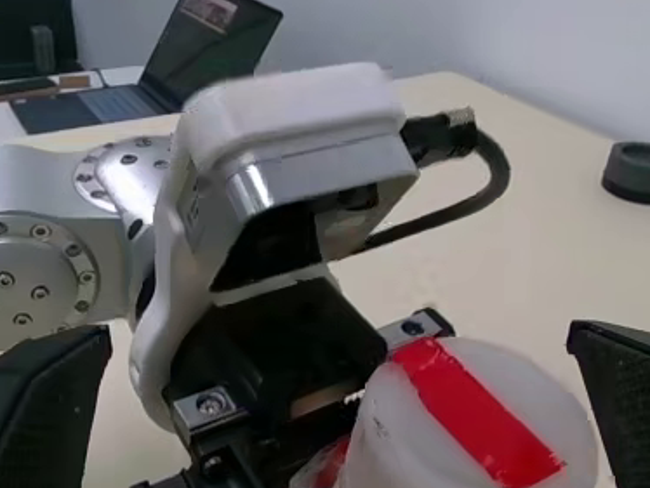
For this image, determine the depth of the point at (275, 435). No need to be exact. Say it as you would aloud. seventeen centimetres
depth of the point at (324, 363)
No need to be exact. Say it as you would aloud. seventeen centimetres
Which one is more in the foreground, the point at (457, 85) or the point at (602, 303)? the point at (602, 303)
Find which of the point at (18, 332) and the point at (339, 353) lies farther from the camera. the point at (18, 332)
please estimate depth for the point at (344, 120)
No need to be exact. Say it as you would aloud. fourteen centimetres
Let me check the distance from the point at (339, 353) to the point at (602, 303). No need to be exact. Say it as you would aloud. thirty-seven centimetres
Distance between the point at (324, 363) and the point at (344, 120) please
No need to be exact. Say it as you would aloud. six centimetres
